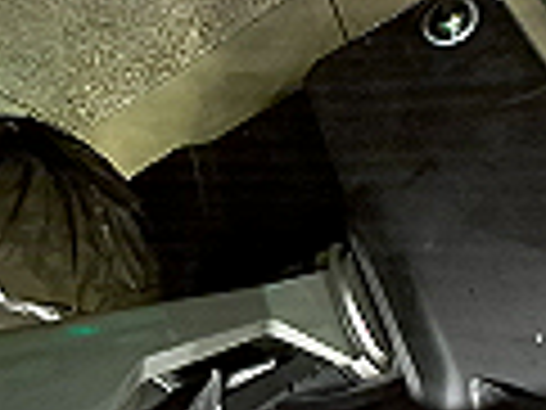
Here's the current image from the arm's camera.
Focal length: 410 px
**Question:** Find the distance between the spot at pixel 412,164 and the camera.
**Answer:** around 16.3 in

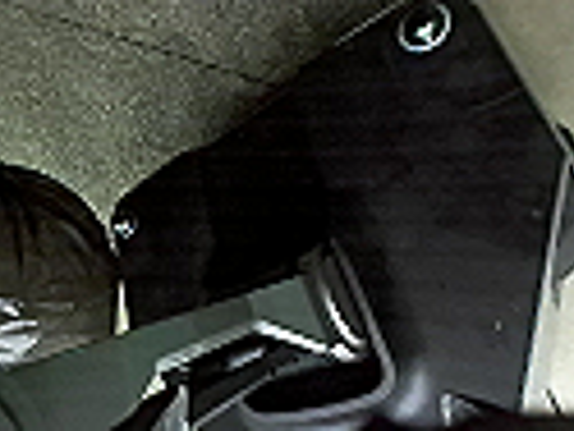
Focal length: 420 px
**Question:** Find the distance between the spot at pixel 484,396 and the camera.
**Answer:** around 16.2 in

